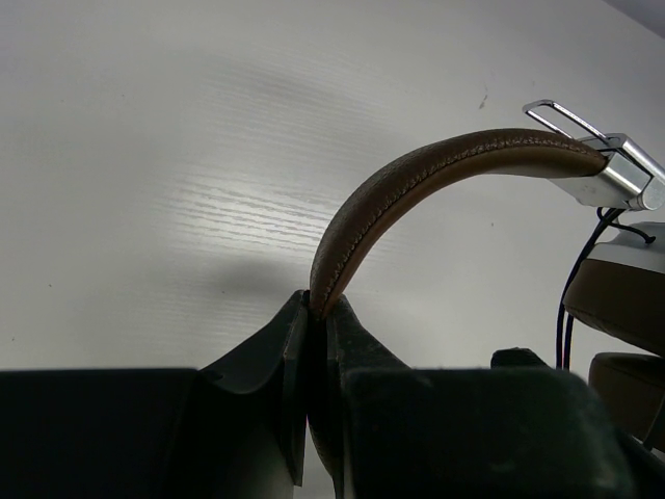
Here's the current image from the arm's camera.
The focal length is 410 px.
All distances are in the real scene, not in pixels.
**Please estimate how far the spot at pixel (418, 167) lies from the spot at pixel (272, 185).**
Approx. 16.8 centimetres

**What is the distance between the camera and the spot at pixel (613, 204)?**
Approx. 14.0 centimetres

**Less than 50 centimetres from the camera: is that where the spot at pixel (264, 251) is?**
Yes

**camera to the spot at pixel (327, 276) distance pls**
Approx. 11.8 centimetres

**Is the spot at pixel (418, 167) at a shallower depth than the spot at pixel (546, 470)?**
No

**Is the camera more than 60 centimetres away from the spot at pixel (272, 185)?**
No

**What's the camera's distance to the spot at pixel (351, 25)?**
Approx. 31.1 centimetres

